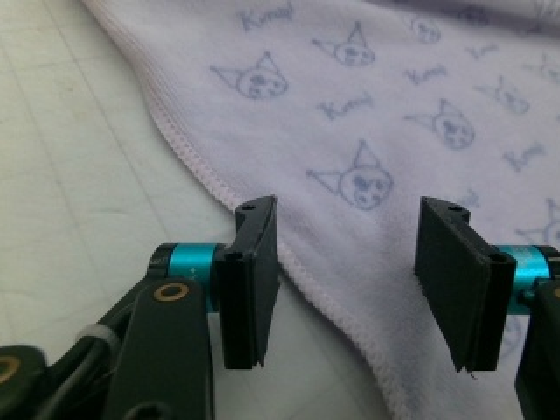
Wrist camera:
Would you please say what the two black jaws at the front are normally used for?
Gripping and holding objects
Tell me how far into the scene the towel seen at column 361, row 147 sits, measured from the camera. Tell me briefly.
Estimated at 131 mm.
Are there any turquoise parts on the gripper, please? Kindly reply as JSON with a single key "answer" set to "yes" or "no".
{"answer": "yes"}
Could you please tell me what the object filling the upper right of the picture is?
A pale patterned cloth or towel
